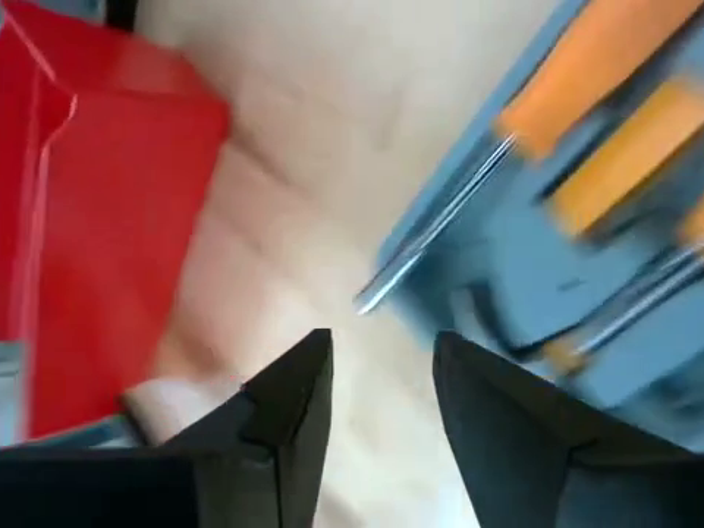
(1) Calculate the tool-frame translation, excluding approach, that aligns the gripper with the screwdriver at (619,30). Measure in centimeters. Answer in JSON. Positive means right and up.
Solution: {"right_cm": 6.5, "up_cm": 7.3}
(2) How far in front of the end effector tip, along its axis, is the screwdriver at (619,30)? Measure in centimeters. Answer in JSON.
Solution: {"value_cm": 4.9}
